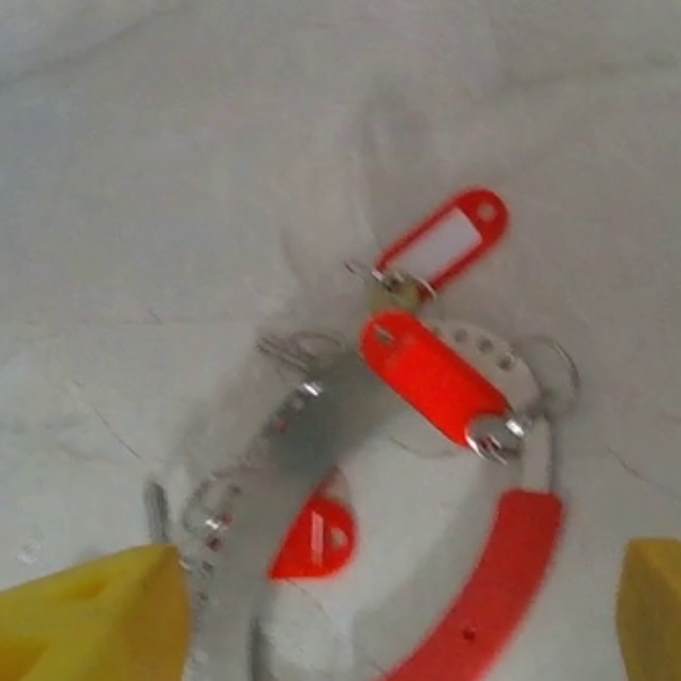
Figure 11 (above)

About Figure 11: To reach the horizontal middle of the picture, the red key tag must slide left.
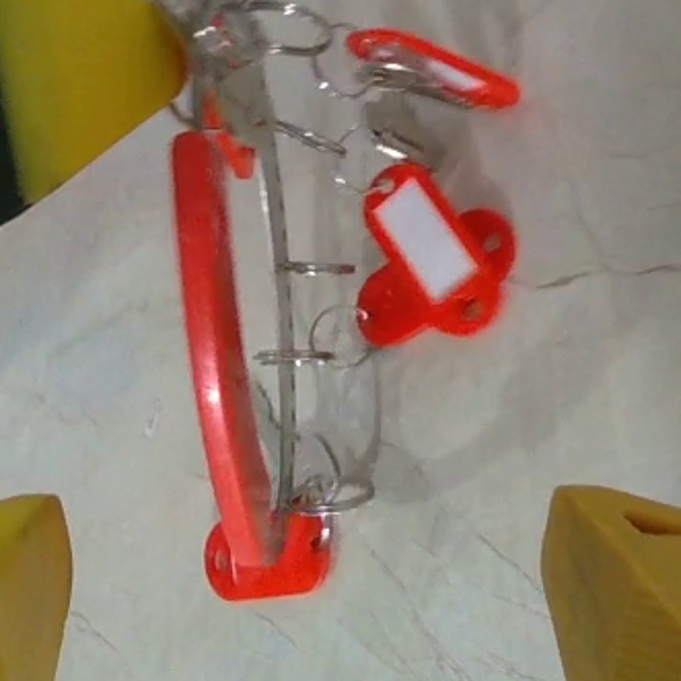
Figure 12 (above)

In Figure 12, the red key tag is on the right.
